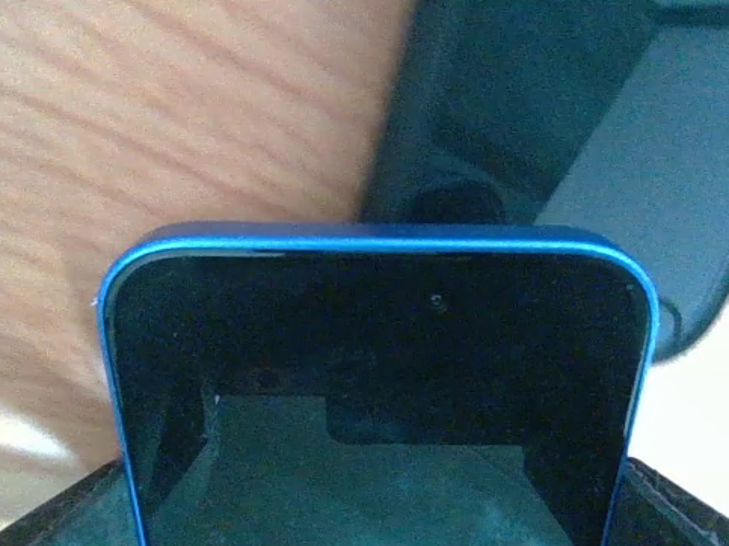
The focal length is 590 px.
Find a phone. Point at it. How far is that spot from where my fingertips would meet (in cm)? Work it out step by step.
Where the fingertips would meet: at (370, 495), depth: about 9.5 cm
Phone: at (375, 417), depth: about 8.2 cm
Forward = object depth - fingertip depth = 8.2 - 9.5 = -1.3 cm
Right of the fingertips: about 0.0 cm
Down from the fingertips: about -1.6 cm
Straight-line distance = sqrt(forward^2 + right^2 + down^2) = sqrt((-1.3)^2 + 0.0^2 + (-1.6)^2) = 2.1 cm
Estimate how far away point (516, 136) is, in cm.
9.0
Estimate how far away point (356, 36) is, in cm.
8.2
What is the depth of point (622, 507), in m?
0.08
